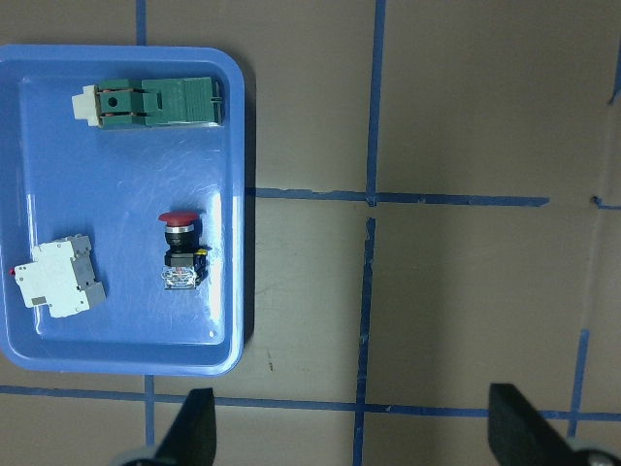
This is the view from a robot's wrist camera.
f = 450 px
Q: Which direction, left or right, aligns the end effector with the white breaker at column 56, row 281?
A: Should be left.
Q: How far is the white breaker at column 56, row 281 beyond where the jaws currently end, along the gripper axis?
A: 296 millimetres or so.
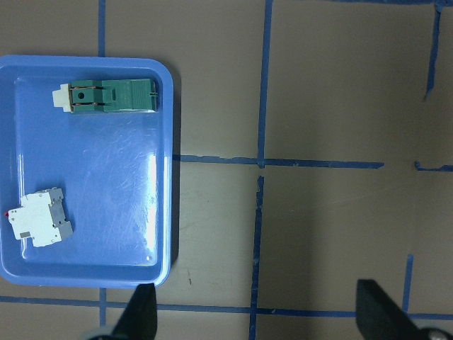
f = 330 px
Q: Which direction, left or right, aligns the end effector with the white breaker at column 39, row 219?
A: Should be left.
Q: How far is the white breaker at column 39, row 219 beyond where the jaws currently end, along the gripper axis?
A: 306 millimetres or so.
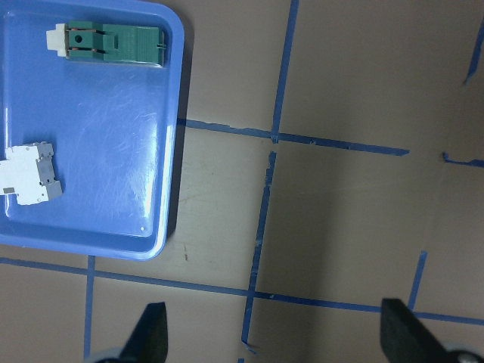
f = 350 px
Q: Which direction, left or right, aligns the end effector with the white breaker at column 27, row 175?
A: Should be left.
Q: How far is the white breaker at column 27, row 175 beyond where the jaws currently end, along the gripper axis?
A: 301 millimetres or so.
